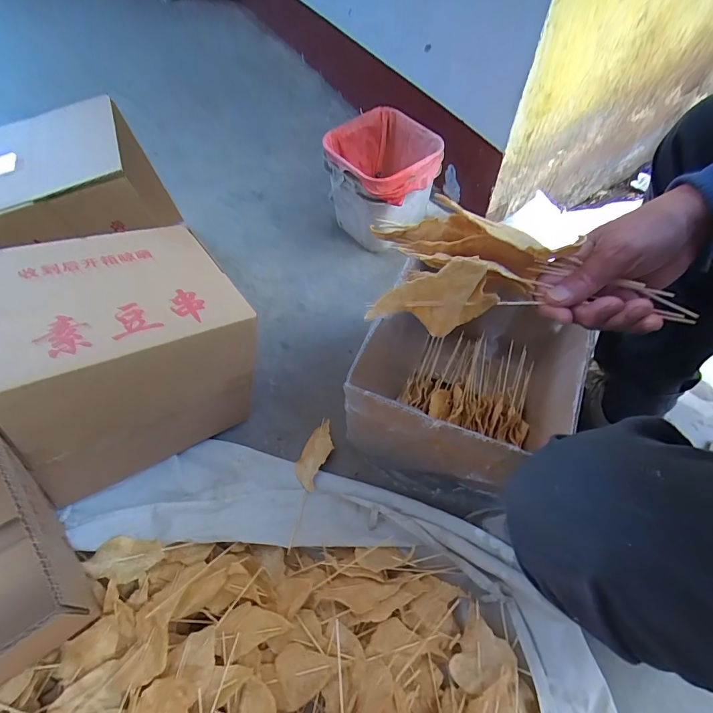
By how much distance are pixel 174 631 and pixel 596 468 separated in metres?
0.553

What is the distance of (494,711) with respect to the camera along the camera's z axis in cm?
44.7

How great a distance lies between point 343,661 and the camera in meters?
0.463

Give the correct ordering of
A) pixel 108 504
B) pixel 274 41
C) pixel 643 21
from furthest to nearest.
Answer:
pixel 274 41, pixel 643 21, pixel 108 504

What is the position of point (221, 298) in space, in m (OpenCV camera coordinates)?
(-0.184, -0.079, 0.513)

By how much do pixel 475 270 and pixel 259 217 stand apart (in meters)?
0.807

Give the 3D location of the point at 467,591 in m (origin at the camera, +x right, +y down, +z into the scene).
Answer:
(0.154, 0.328, 0.526)

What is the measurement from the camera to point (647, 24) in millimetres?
661

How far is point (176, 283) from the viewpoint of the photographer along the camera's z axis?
0.516 metres

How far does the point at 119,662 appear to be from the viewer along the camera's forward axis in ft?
1.409

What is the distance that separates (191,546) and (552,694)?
0.497 m

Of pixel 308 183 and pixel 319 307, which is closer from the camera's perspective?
pixel 319 307

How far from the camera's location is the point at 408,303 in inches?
11.82

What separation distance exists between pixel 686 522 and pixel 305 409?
0.597 m

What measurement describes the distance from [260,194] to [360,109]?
0.463m

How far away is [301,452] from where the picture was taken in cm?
65.9

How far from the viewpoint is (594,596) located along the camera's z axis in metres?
0.181

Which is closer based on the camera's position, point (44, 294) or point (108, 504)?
point (44, 294)

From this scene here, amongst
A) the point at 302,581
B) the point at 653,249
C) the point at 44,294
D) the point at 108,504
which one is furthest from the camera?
the point at 108,504

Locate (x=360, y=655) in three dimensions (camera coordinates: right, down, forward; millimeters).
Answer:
(5, 383, 482)

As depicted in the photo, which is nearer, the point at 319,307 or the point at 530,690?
the point at 530,690

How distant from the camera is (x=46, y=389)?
0.387 metres

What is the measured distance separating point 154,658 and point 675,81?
138.7 cm
